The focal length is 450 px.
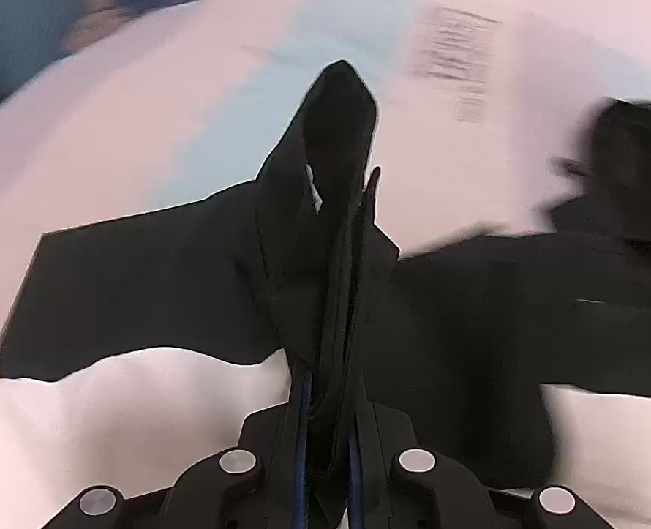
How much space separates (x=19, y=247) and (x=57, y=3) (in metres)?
0.426

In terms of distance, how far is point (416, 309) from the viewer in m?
0.262

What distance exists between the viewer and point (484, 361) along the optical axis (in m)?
0.237

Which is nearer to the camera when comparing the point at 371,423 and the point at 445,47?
the point at 371,423

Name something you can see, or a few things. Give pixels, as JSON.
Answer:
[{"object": "black sleeve cuff", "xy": [337, 170]}]

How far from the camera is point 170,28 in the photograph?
1.652 ft

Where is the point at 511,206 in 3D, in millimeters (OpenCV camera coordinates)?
(159, -50, 361)

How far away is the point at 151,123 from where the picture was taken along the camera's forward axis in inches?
14.92

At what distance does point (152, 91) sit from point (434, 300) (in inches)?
13.61

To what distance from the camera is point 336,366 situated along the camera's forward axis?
0.300ft

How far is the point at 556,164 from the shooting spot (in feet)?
1.330

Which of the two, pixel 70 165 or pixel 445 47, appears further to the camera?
pixel 445 47

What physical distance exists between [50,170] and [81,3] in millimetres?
373

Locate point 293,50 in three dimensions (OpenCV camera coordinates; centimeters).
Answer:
(-3.6, -24.6, 47.4)

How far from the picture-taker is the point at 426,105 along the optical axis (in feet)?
1.430

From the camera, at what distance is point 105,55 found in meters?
0.466

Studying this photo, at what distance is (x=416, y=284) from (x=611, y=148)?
11.75 inches

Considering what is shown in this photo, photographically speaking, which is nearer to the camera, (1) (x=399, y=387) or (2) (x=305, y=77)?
(1) (x=399, y=387)
